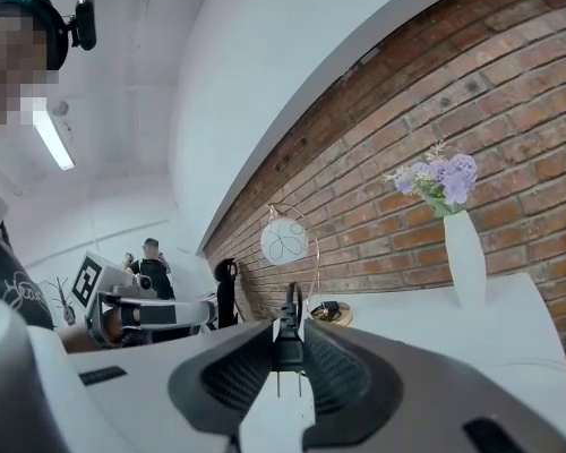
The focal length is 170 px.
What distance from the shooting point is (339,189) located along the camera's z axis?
57.2 cm

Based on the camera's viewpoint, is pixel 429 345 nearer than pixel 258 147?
Yes

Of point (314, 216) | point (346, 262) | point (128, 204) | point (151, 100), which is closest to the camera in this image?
point (346, 262)

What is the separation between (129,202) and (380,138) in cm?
327.9

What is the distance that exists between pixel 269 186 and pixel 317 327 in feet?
2.686

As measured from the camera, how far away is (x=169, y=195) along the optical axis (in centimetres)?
254.2

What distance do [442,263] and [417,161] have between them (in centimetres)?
28.3

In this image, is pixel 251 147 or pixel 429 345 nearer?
pixel 429 345

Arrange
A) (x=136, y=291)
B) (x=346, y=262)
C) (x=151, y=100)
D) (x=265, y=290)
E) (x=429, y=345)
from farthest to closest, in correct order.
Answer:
1. (x=151, y=100)
2. (x=265, y=290)
3. (x=346, y=262)
4. (x=429, y=345)
5. (x=136, y=291)

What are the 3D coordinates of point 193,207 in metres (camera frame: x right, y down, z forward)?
(-0.947, -0.204, 1.685)

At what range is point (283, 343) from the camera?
0.104m

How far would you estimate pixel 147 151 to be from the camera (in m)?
2.225

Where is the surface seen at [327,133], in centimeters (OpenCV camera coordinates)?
(15.3, -32.6, 54.7)

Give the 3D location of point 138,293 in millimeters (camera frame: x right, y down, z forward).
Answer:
(-192, 86, 177)

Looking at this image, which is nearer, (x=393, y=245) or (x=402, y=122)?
(x=402, y=122)

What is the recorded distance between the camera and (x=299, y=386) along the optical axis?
0.259m

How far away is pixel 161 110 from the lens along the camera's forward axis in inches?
68.25

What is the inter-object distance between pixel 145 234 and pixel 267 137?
2635 mm

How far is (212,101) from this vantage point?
824 millimetres

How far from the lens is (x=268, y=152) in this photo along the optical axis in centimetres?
72.1

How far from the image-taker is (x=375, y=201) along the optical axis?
1.581 ft

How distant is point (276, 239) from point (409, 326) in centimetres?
38.0

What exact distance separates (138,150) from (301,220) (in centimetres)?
293.3
